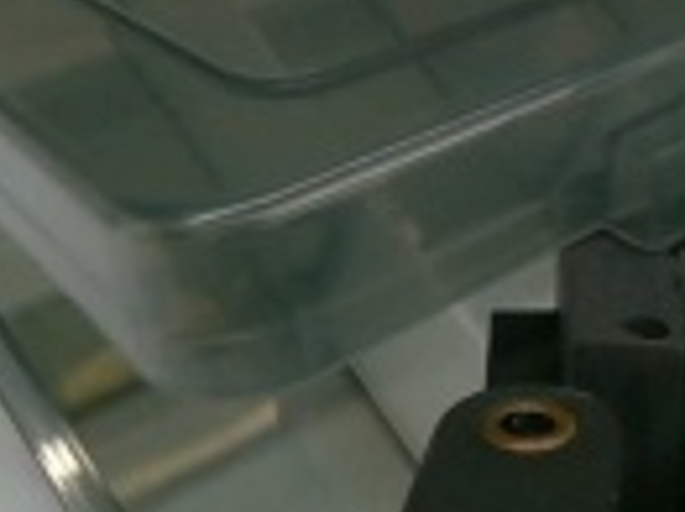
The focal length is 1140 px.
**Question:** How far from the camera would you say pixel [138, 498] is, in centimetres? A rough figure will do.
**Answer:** Maybe 17cm.

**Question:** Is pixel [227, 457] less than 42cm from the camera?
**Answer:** yes

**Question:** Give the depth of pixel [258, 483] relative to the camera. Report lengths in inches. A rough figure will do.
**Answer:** I'd estimate 7in.

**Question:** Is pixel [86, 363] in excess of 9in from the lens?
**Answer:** no

